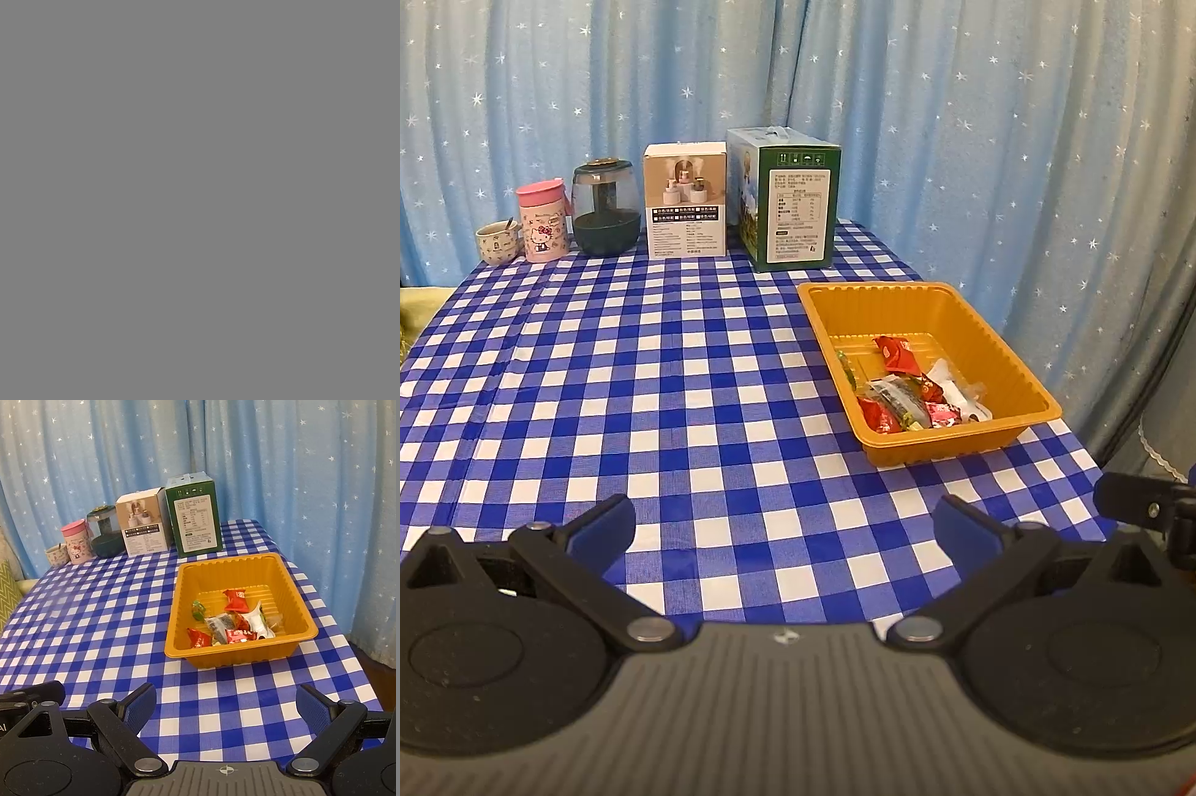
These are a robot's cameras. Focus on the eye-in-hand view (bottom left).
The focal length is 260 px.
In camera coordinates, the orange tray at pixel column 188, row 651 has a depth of 35.6 centimetres.
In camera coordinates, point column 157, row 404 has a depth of 72.7 centimetres.
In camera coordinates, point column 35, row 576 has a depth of 144.0 centimetres.
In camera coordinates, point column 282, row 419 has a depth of 73.2 centimetres.
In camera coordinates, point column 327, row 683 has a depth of 33.5 centimetres.
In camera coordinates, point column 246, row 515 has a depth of 98.9 centimetres.
